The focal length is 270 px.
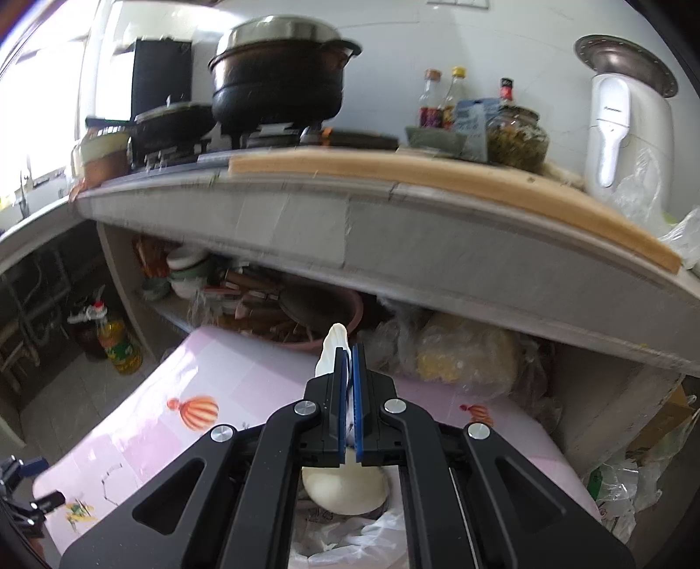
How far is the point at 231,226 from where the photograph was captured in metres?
0.246

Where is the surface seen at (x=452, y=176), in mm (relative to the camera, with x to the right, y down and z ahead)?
(70, -75, 158)

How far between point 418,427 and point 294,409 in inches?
1.52

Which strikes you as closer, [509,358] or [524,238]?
[524,238]

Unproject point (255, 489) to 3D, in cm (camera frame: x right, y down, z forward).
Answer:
(-2.1, 4.6, 4.7)

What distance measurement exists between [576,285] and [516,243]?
0.191ft

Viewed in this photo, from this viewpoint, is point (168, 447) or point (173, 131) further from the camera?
point (173, 131)

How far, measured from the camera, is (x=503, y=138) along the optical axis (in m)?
0.360

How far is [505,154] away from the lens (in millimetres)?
370

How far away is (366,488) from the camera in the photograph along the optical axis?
122 millimetres

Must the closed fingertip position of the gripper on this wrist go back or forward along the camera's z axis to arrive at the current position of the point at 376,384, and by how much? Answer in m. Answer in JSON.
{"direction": "back", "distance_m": 0.033}

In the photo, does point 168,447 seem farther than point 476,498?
Yes

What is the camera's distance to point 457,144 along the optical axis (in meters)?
0.399

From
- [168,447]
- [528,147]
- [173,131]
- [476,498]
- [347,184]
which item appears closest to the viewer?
[476,498]

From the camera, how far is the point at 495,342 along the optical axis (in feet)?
1.203

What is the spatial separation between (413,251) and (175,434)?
387mm

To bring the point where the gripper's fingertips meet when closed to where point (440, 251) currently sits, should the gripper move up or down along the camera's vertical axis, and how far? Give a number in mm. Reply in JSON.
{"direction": "up", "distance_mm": 62}

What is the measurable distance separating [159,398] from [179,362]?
7.8cm

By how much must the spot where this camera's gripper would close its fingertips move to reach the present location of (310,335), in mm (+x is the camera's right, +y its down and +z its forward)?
(-72, 54, 388)

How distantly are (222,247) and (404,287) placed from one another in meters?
0.195

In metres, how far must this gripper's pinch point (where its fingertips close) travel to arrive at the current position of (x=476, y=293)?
0.106

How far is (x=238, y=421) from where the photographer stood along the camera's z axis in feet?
1.053

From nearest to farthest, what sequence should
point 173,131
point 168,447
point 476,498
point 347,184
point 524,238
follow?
point 476,498, point 524,238, point 347,184, point 168,447, point 173,131

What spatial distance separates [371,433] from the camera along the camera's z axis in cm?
7.2

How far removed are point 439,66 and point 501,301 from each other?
66.8 centimetres

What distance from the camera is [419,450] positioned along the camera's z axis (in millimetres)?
60

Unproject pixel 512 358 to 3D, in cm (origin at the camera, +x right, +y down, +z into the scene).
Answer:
(27.5, 11.5, 37.4)
